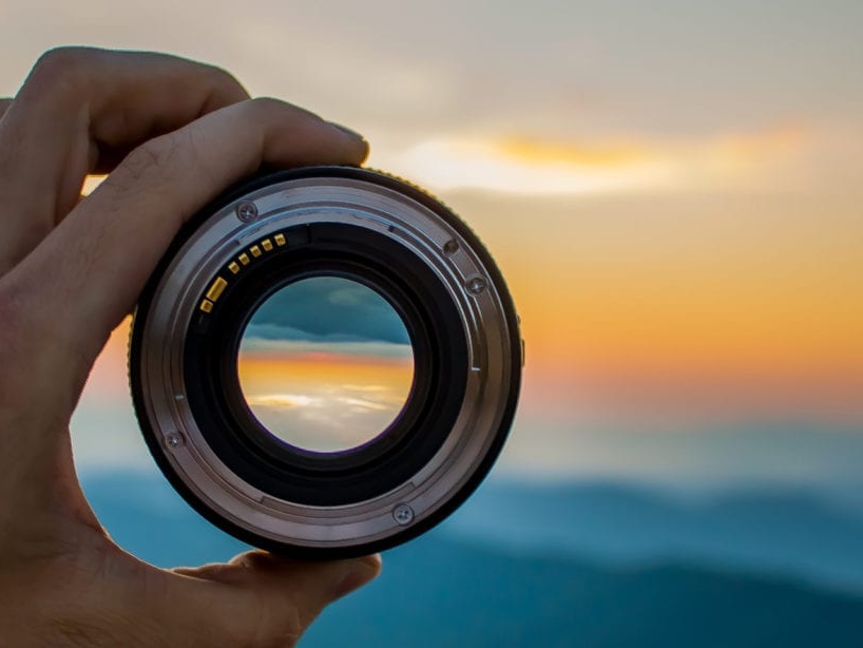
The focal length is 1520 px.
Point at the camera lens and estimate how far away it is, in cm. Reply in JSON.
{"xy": [326, 361], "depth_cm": 26.4}
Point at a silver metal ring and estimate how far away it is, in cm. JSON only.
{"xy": [214, 265], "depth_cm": 26.2}
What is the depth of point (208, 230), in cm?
26.1
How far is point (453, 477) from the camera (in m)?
0.26
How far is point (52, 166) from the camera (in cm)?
25.5
